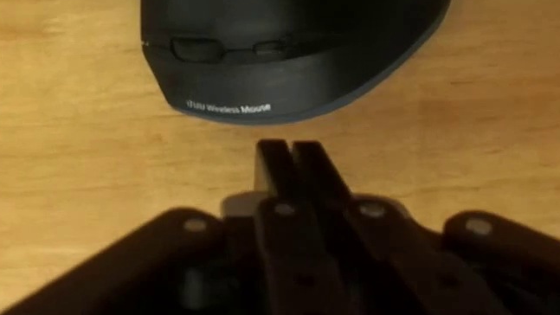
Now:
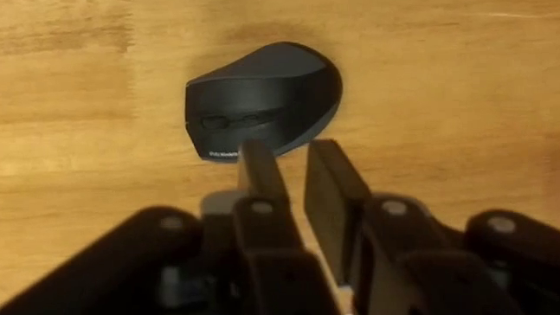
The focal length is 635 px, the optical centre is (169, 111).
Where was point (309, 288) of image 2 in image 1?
on the gripper
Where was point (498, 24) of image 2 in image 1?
out of view
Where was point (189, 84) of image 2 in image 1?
out of view
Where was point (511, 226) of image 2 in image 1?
on the gripper
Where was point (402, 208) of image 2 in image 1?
on the gripper
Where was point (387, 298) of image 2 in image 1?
on the gripper
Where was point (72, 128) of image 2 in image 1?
out of view
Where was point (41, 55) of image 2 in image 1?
out of view
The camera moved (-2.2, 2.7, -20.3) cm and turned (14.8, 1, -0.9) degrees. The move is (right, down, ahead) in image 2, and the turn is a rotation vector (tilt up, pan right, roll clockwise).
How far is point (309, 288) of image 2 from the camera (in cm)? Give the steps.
Match in image 1: it moves with the camera, so can't triangulate
Estimated depth ≈ 9.5 cm
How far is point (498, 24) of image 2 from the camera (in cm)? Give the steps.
Match in image 1: out of view, so can't triangulate
Estimated depth ≈ 41.6 cm
